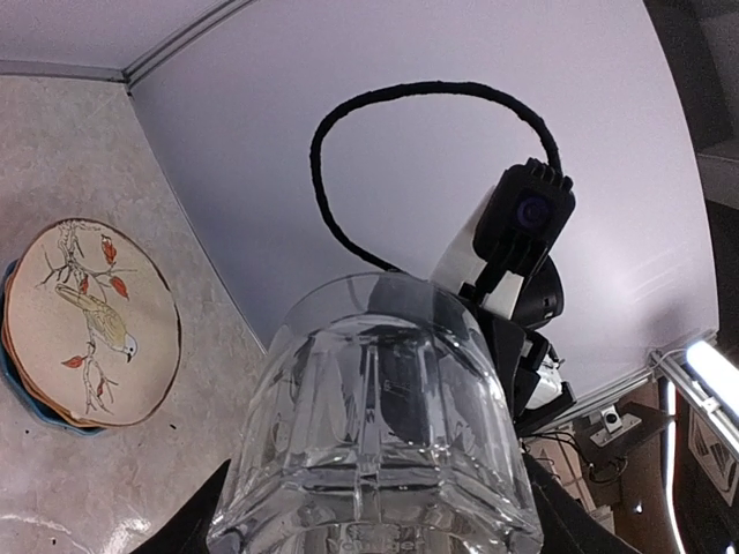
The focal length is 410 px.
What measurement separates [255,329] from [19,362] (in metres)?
0.55

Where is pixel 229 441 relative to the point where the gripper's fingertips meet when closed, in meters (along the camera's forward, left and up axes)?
(0.424, 0.199, -0.179)

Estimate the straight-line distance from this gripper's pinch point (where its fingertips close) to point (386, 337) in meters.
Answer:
0.04

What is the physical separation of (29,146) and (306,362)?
0.49 m

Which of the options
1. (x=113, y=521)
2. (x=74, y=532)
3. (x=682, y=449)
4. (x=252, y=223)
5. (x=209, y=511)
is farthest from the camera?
(x=682, y=449)

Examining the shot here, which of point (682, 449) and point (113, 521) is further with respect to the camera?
point (682, 449)

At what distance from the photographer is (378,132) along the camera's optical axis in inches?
25.25

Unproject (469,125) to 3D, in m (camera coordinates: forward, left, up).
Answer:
(0.626, -0.162, 0.250)

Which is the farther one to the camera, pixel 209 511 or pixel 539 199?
pixel 539 199

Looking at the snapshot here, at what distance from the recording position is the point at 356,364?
0.09 meters

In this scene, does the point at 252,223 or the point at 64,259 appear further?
the point at 252,223

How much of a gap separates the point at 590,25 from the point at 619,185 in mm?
293

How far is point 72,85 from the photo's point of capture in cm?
43.7

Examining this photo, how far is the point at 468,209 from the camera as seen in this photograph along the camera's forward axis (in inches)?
26.46

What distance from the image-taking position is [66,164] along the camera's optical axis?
1.316 feet

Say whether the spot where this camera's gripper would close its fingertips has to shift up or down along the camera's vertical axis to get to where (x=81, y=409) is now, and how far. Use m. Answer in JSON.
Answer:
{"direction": "down", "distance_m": 0.059}

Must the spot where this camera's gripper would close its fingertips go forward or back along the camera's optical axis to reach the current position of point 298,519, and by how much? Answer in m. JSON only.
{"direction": "back", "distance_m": 0.036}

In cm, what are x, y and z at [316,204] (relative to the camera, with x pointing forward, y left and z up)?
(68.9, 9.2, 12.5)

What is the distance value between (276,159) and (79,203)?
1.128 feet

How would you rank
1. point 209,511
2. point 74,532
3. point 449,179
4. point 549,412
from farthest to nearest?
1. point 449,179
2. point 549,412
3. point 74,532
4. point 209,511

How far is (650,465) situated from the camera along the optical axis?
3.10 metres

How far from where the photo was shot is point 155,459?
379mm

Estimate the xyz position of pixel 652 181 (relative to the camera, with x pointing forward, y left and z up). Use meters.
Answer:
(0.625, -0.529, 0.180)

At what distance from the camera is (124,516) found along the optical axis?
0.992ft

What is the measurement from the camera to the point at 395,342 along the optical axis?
0.310 ft

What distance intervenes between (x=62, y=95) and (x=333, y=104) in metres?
0.43

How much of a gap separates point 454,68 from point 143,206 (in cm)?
53.1
